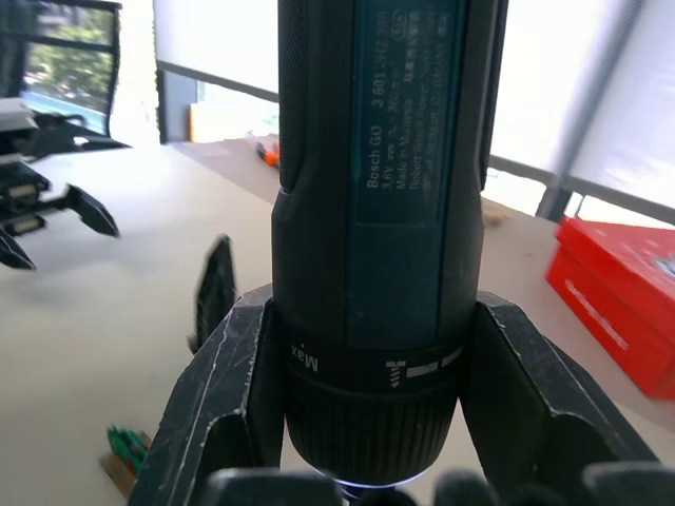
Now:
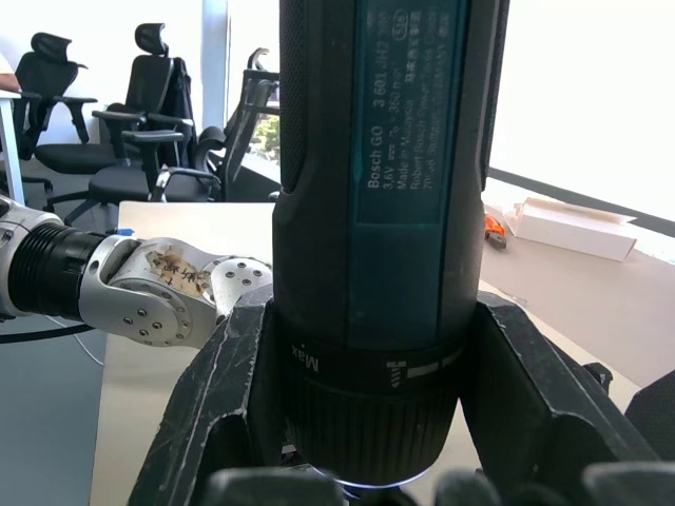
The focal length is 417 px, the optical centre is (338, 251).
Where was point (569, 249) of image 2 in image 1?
hidden
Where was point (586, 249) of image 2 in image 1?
hidden
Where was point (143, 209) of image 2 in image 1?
out of view
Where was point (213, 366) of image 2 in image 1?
on the gripper
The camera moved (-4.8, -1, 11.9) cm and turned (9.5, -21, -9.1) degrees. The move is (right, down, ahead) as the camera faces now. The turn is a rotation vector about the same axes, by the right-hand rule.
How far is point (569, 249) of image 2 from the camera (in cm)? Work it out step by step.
Same point in image 1: hidden, so can't triangulate
Depth by eye ≈ 69.3 cm
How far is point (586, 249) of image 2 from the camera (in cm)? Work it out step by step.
Same point in image 1: hidden, so can't triangulate
Depth by eye ≈ 68.0 cm
